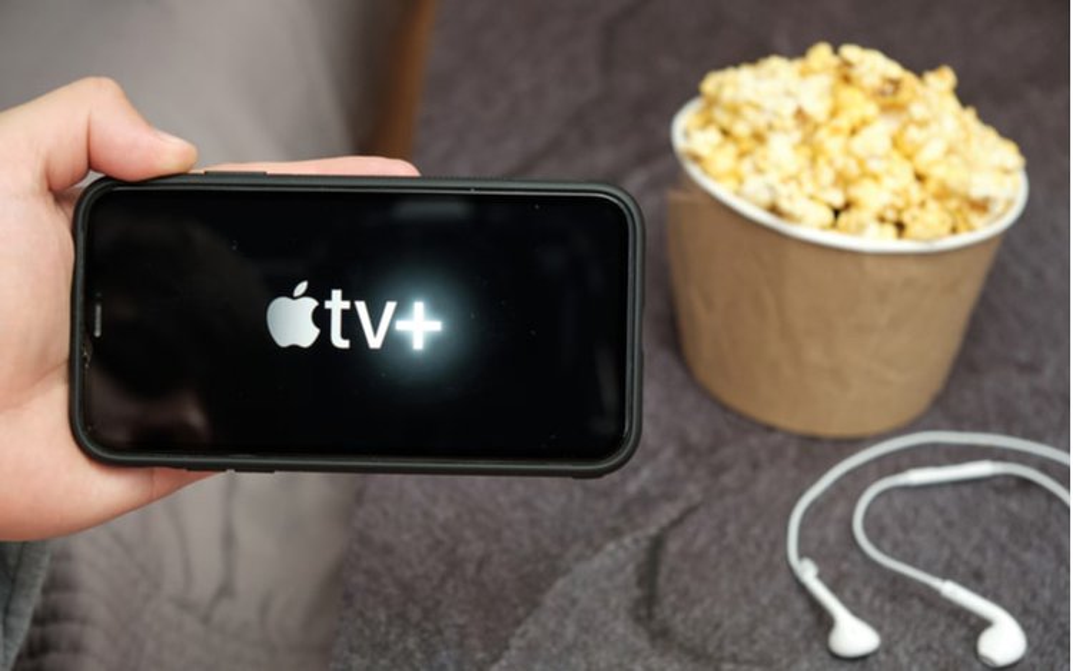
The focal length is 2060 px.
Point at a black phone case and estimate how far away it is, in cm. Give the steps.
Location: (369, 462)
Edges: (73, 316), (640, 338)
Span in pixels = √((640 − 73)² + (338 − 316)²) = 567 px
Physical span ≈ 16.1 cm
Distance from the camera = focal length × physical span / span in pixels = 2060 × 16.1 / 567 = 58.5 cm
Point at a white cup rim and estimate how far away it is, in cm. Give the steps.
Location: (831, 233)
Edges: (683, 168), (1003, 231)
Span in pixels = √((1003 − 683)² + (231 − 168)²) = 326 px
Physical span ≈ 11.7 cm
Distance from the camera = focal length × physical span / span in pixels = 2060 × 11.7 / 326 = 73.9 cm
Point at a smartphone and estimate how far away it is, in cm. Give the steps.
Location: (358, 324)
Edges: (75, 319), (637, 328)
Span in pixels = √((637 − 75)² + (328 − 319)²) = 562 px
Physical span ≈ 16.1 cm
Distance from the camera = focal length × physical span / span in pixels = 2060 × 16.1 / 562 = 59.0 cm
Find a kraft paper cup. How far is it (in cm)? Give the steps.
Location: (816, 311)
Edges: (673, 271), (959, 345)
Span in pixels = √((959 − 673)² + (345 − 271)²) = 295 px
Physical span ≈ 11.0 cm
Distance from the camera = focal length × physical span / span in pixels = 2060 × 11.0 / 295 = 76.8 cm
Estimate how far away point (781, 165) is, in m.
0.736
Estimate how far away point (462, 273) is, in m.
0.587
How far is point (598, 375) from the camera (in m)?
0.588
